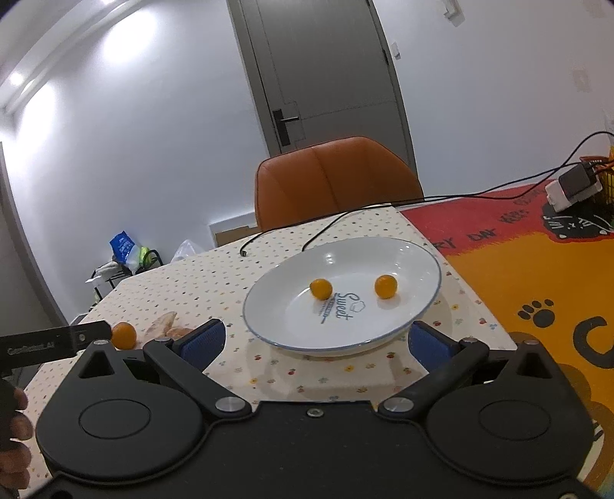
(1) Tell me which of point [504, 106] and point [439, 99] is more distant from the lens.
Solution: Point [439, 99].
(2) Using depth, how far is point [245, 100] from point [500, 362]? No need to be exact.
Solution: 1817 mm.
(3) Which sits further from the lens, point [245, 100] or point [435, 275]?
Solution: Point [245, 100].
